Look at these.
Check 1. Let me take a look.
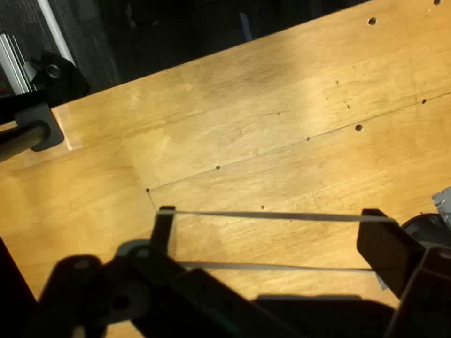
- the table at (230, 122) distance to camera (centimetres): 45.9
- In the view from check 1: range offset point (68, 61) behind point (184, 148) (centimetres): 73.5
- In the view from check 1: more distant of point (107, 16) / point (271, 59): point (107, 16)
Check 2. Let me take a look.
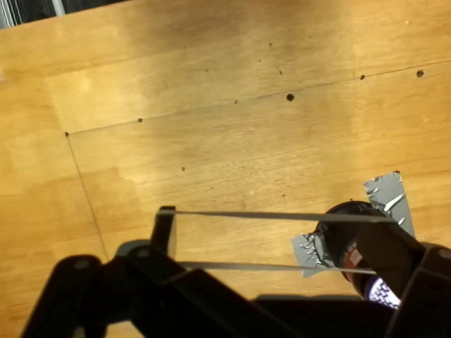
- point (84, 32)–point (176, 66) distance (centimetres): 12.2
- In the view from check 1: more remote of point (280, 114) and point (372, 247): point (280, 114)
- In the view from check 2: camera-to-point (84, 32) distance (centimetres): 42.1
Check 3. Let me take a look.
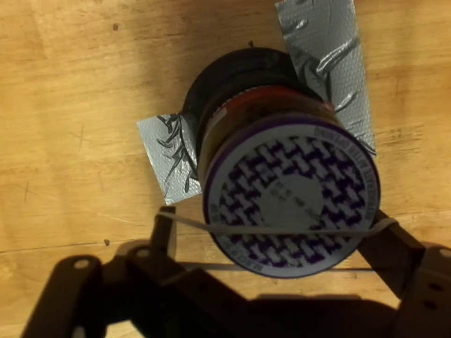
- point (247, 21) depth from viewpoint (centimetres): 23.7
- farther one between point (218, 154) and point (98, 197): point (98, 197)
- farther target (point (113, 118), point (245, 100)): point (113, 118)
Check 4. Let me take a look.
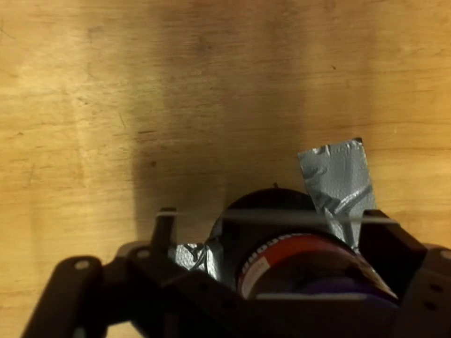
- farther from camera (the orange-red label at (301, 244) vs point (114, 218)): point (114, 218)
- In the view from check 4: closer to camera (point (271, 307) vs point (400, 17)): point (271, 307)
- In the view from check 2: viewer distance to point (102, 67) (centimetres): 43.3
